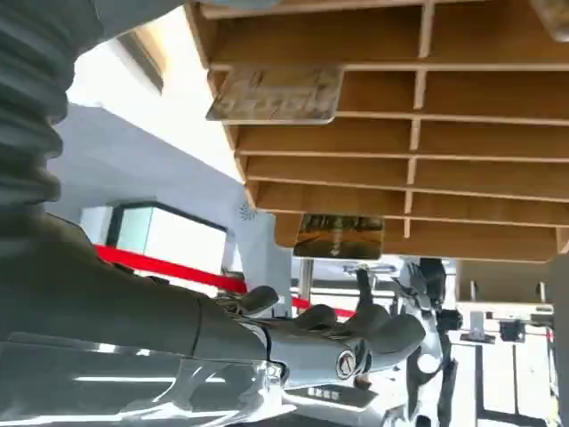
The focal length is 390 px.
Question: Looking at this photo, what's the depth of the surface at x=194, y=218?
Answer: 152.6 in

Question: Estimate the camera's range to the surface at x=508, y=17.
Answer: 6.5 in

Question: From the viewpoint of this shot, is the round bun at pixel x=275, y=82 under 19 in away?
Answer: No round bun in view, so I can't say.

